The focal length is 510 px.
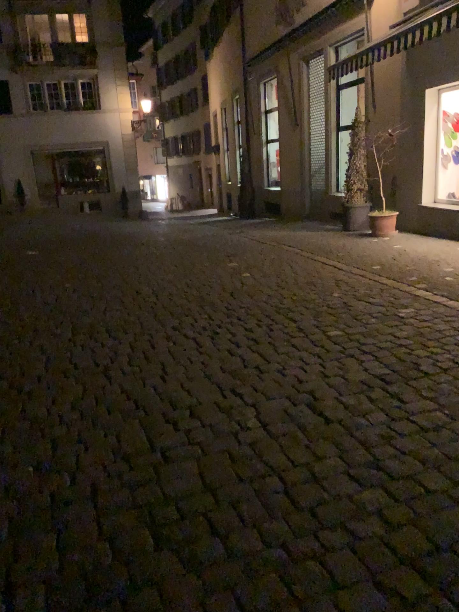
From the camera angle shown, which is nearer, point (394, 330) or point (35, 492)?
point (35, 492)

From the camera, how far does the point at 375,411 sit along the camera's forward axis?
2705 millimetres

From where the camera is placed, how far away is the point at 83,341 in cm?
403

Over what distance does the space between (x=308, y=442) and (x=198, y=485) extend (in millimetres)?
597

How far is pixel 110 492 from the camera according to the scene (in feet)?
7.02

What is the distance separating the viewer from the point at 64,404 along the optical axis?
2992 mm

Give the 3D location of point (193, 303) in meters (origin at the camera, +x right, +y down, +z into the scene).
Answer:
(-0.34, 0.04, 4.95)

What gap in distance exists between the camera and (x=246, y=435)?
255cm

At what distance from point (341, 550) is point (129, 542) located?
754mm

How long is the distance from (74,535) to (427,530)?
1283 millimetres

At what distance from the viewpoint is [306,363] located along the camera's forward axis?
3.41 metres

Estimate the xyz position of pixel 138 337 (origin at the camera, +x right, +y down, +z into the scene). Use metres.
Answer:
(-0.72, 0.30, 4.09)

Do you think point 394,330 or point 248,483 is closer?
point 248,483

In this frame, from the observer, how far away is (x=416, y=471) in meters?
2.18

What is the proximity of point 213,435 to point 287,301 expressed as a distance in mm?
2513

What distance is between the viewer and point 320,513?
6.30 ft

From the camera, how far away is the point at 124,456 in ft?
7.93

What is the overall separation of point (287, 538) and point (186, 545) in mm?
359

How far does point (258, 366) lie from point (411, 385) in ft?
3.18

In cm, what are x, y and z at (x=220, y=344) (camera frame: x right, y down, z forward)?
(-6, 34, 384)
